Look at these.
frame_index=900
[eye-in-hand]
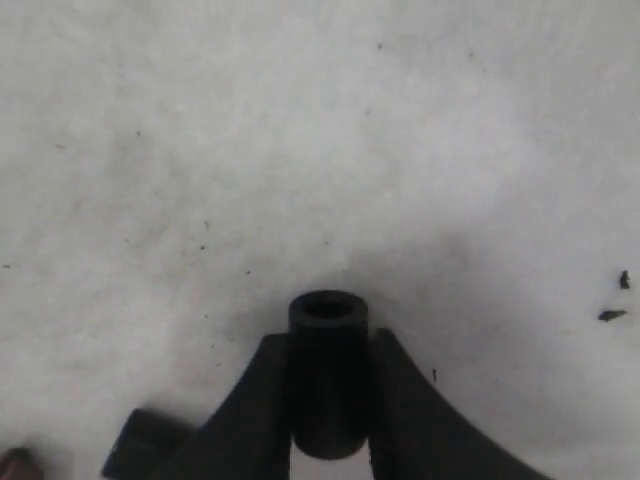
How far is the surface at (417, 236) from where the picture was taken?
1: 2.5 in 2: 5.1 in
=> 2
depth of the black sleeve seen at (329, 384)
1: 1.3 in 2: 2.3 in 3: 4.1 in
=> 3
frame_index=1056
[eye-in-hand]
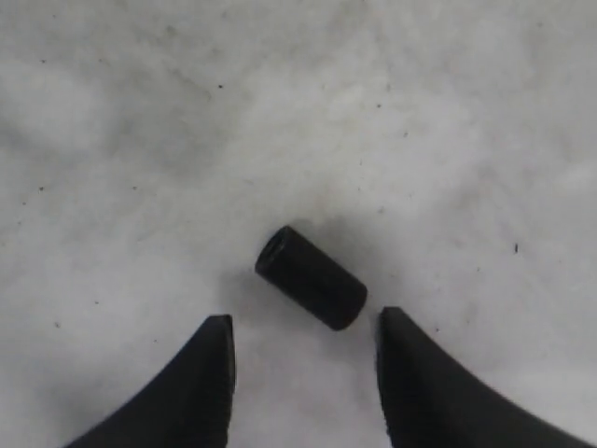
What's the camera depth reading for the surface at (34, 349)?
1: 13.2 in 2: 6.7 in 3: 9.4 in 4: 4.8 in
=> 2
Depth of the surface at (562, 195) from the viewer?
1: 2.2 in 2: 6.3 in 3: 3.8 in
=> 2
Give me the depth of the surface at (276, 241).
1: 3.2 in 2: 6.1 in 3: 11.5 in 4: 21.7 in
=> 2
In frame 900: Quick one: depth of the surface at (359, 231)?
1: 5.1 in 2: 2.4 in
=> 1
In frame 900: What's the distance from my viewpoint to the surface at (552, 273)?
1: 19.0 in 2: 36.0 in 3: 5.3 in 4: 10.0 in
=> 3
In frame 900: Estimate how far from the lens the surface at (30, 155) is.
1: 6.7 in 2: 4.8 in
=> 2
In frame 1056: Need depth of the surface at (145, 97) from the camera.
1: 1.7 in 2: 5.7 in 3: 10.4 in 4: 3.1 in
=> 2
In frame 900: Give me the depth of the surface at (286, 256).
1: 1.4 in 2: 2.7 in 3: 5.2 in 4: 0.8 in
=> 3
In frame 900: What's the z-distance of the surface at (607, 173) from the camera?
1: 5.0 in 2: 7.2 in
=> 1
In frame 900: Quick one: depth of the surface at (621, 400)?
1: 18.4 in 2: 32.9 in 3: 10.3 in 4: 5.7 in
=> 4
